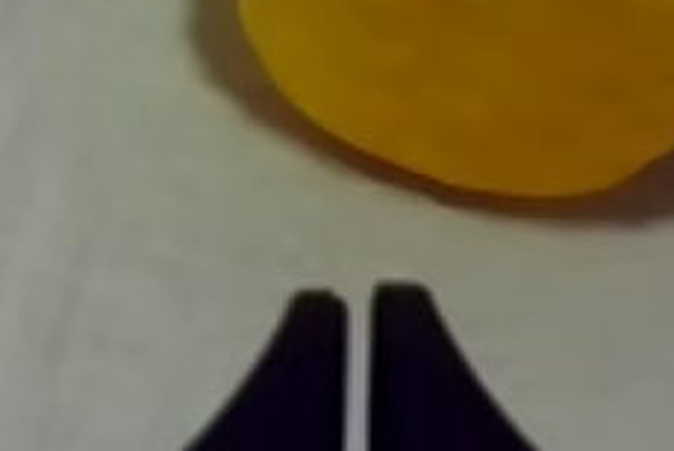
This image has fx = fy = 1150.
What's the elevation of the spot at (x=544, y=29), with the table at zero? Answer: 0.080 m
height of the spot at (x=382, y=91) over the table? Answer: 0.037 m
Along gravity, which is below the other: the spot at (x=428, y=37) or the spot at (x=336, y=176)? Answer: the spot at (x=336, y=176)
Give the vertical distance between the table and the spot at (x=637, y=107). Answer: 0.054 m
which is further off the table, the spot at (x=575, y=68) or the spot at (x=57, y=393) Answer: the spot at (x=575, y=68)
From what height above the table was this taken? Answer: 0.258 m
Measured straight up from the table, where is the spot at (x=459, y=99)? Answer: 0.045 m
